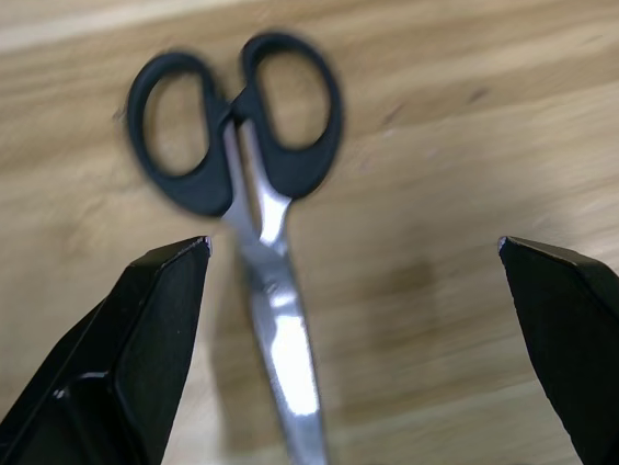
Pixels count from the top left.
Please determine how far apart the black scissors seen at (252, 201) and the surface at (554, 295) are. 8.5 cm.
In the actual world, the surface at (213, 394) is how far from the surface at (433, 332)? 6.5 cm.
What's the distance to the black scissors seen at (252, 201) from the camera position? 13.3 cm.
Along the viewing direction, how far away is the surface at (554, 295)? 8.2 cm.
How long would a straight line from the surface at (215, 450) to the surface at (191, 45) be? 12.4 cm.
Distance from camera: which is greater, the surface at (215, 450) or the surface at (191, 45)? The surface at (191, 45).
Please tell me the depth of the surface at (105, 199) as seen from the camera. 13.2 cm.
